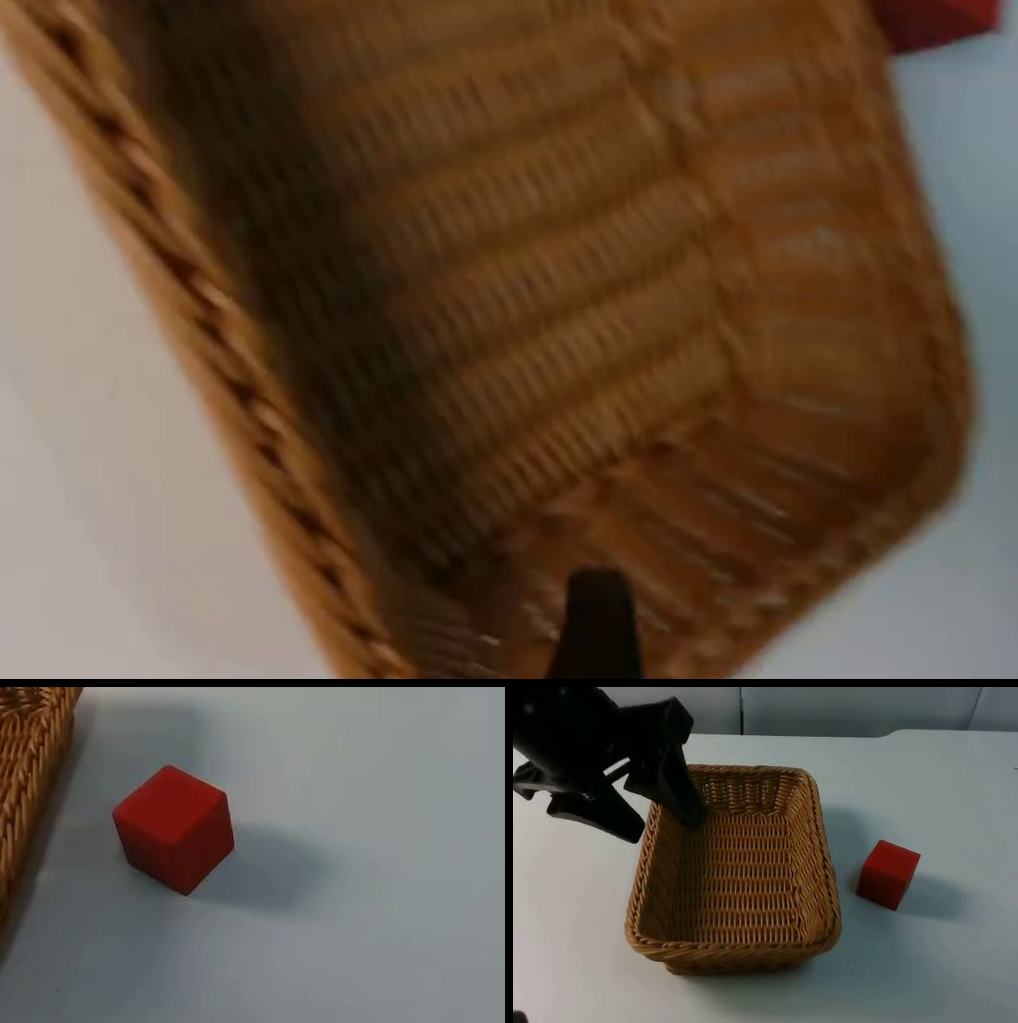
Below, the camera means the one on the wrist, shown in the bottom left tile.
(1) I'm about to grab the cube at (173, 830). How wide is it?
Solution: 6.8 cm
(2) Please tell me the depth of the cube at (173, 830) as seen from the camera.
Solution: 46.2 cm
